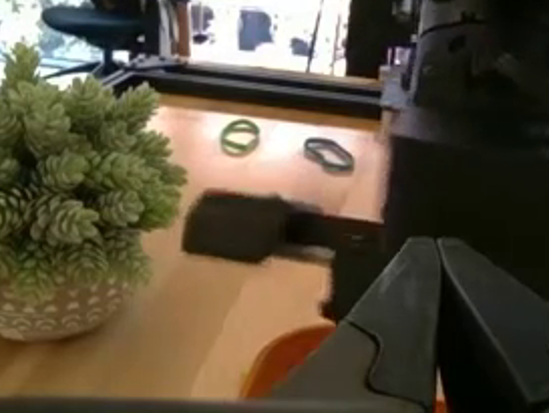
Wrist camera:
**Depth reading at the spot at (x=535, y=244)?**
Depth: 164 millimeters.

**Report the point-to-point distance between the spot at (x=23, y=287) and the spot at (x=45, y=333).**
I get 47 millimeters.

**Tell me the distance from the viewpoint to the spot at (x=37, y=111).**
About 316 millimeters from the camera.

**Tell me how far into the scene the spot at (x=23, y=287) sits, measured from the camera.**
I'd say 322 millimeters.

**Find the distance between the spot at (x=194, y=210) and the camera.**
Around 213 millimeters.

